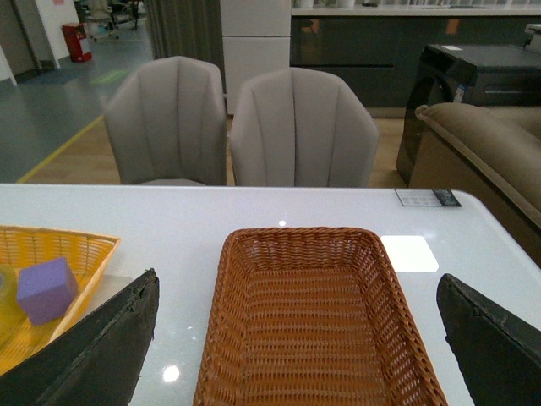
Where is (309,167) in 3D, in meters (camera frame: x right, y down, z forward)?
(0.123, -0.126, 1.062)

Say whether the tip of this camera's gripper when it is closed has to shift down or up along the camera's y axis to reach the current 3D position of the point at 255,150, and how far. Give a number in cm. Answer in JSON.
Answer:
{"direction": "up", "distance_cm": 18.8}

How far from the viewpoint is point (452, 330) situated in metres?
0.091

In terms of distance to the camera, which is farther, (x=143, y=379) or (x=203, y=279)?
(x=203, y=279)

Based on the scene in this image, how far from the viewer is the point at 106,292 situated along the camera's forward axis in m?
0.531

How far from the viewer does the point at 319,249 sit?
56.7cm

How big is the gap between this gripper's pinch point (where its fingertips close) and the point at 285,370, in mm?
372

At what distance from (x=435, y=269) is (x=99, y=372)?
24.42 inches

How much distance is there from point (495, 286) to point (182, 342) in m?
0.518

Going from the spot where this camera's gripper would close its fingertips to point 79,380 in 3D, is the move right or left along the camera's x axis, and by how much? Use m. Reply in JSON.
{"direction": "left", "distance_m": 0.045}

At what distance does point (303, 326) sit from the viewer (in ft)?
1.569

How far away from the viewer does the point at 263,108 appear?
0.990 m

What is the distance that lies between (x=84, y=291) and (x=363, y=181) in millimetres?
809

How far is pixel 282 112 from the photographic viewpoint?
1.000 m

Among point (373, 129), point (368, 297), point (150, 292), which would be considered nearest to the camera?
point (150, 292)

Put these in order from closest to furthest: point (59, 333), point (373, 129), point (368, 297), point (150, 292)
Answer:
point (150, 292), point (59, 333), point (368, 297), point (373, 129)

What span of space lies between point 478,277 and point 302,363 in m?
0.365

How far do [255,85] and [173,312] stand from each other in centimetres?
70.0

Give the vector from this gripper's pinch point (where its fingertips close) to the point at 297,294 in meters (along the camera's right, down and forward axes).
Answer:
(0.034, 0.115, 0.428)

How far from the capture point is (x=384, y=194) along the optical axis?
83.2 cm

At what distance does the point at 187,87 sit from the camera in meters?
1.079

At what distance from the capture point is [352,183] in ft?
3.428

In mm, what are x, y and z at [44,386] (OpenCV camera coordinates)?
(-39, 31, 58)

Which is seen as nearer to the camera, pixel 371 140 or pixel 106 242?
pixel 106 242

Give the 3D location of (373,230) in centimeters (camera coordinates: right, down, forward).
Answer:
(21.0, 4.8, 69.0)

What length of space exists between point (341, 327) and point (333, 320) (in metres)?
0.016
